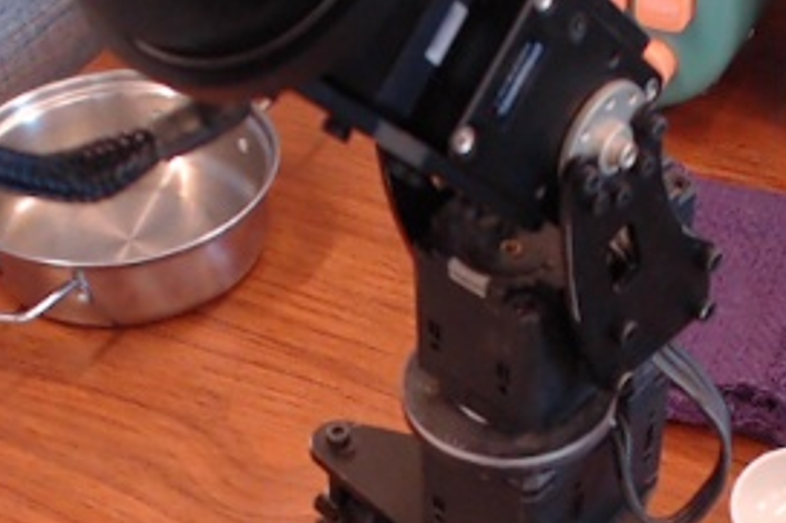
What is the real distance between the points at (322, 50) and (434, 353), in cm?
11.9
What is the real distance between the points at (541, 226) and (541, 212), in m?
0.003
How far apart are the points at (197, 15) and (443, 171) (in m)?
0.050
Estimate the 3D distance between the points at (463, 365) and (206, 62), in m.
0.109
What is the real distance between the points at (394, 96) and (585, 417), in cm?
10.0
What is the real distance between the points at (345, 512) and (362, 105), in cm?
16.2
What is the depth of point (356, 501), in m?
0.378
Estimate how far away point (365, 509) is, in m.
0.377
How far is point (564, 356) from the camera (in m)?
0.304
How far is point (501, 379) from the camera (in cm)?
30.6
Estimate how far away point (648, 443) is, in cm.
35.4
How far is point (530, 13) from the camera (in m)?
0.238
